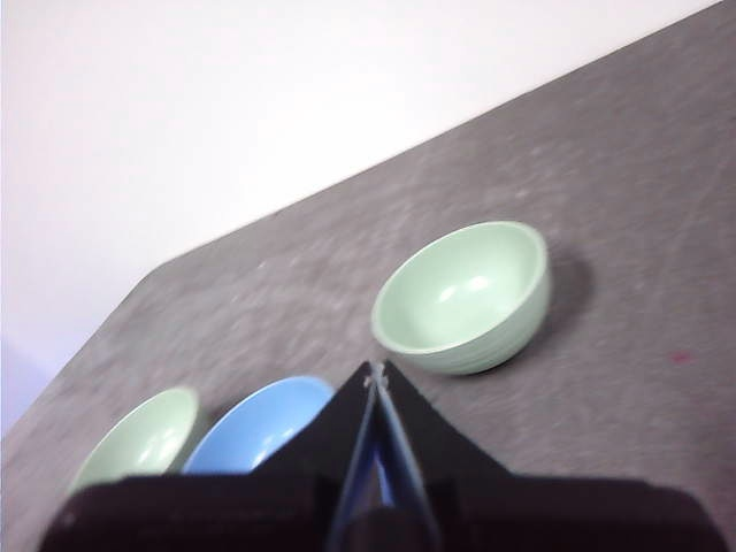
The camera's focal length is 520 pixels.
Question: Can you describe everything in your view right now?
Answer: I see two pale green bowls and a blue bowl resting on a mottled grey-brown surface, with a plain white background beyond it. The blue bowl is next to one of the green bowls on the left, while the other green bowl sits apart from them. My dark gripper is visible at the bottom of the view.

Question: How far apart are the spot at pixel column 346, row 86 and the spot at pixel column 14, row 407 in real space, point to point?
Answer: 1109 mm

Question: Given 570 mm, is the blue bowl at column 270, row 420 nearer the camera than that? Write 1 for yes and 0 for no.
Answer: 1

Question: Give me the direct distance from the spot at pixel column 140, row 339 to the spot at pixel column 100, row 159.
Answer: 363 mm

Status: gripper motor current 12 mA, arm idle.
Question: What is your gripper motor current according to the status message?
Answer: My gripper motor current is 12 mA.

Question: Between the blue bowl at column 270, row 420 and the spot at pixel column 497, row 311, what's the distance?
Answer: 197 mm

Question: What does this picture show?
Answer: It shows a tilted view of two pale green bowls and a blue bowl on a grey-brown surface, with my dark gripper in the foreground.

